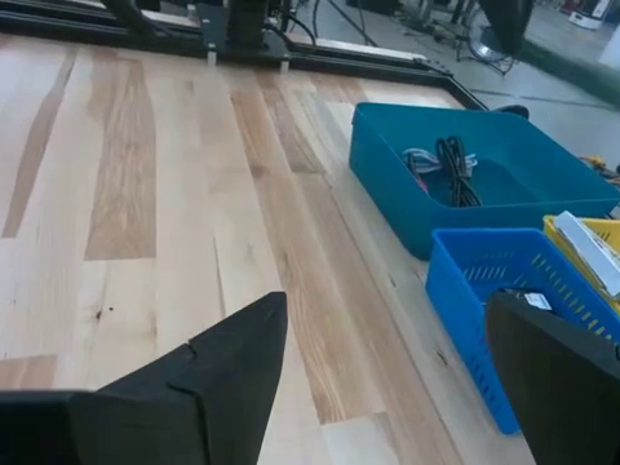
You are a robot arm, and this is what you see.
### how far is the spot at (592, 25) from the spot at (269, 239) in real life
about 5015 mm

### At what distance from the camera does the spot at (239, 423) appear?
about 75 mm

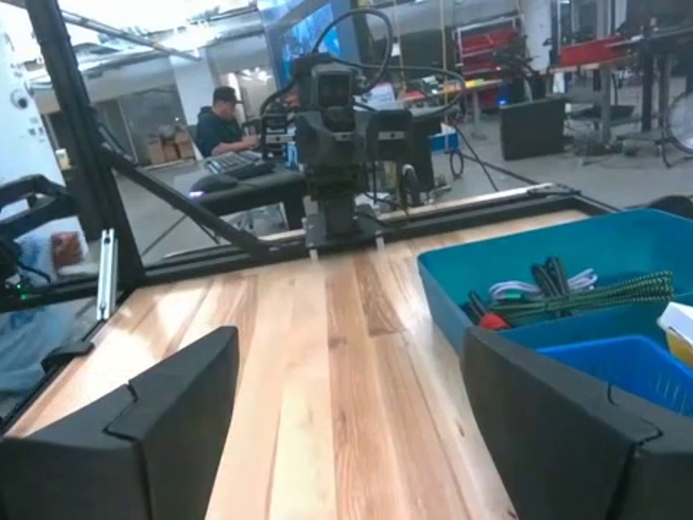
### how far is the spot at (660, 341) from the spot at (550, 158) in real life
about 4961 mm

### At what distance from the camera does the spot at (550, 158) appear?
about 4843 mm

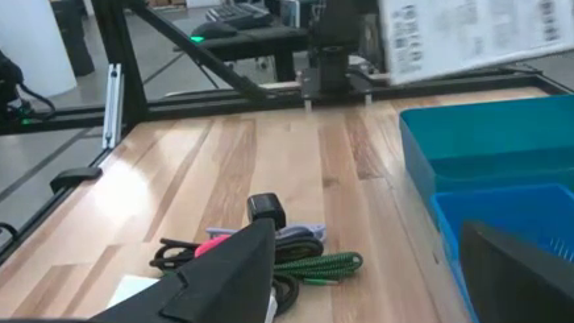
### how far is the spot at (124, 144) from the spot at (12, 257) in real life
about 287 mm

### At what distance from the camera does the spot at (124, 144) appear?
about 712 mm

